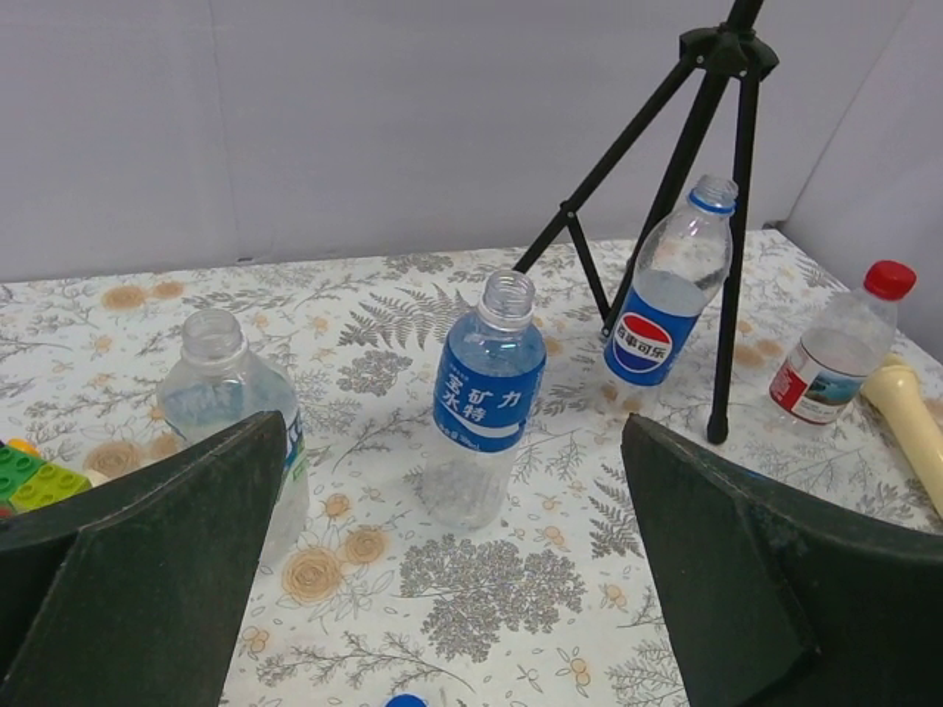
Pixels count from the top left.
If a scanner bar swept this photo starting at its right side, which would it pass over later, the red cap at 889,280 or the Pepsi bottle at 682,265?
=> the Pepsi bottle
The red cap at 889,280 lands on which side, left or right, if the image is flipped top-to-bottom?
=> right
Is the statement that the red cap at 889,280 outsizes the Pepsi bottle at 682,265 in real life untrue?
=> yes
